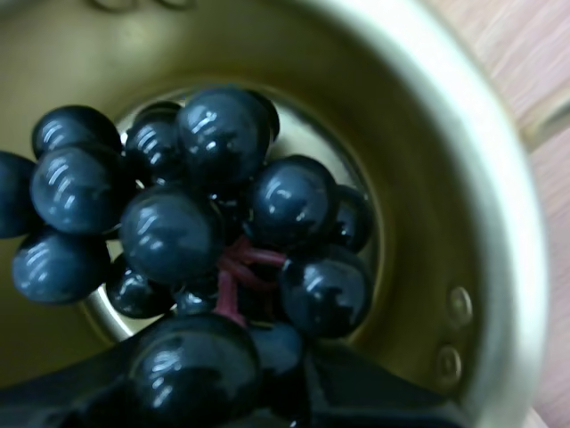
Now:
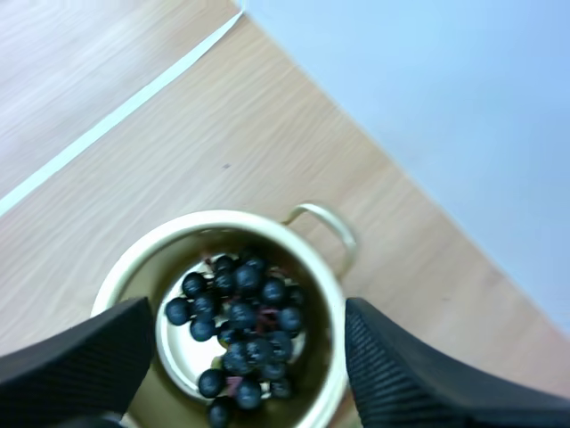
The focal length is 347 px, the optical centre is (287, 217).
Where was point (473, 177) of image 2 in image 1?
out of view
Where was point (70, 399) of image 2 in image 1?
on the gripper
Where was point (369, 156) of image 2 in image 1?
out of view
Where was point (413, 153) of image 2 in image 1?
out of view
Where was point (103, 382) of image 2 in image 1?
on the gripper
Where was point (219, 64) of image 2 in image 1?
out of view
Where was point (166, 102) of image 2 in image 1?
out of view
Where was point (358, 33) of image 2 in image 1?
out of view
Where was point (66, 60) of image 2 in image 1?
out of view
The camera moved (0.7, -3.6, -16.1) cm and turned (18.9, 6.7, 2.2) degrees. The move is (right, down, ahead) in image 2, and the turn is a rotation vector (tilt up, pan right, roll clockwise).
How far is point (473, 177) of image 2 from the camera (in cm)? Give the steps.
Same point in image 1: out of view, so can't triangulate
Estimated depth: about 24.5 cm
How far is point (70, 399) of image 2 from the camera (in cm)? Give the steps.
Same point in image 1: it moves with the camera, so can't triangulate
Estimated depth: about 7.5 cm
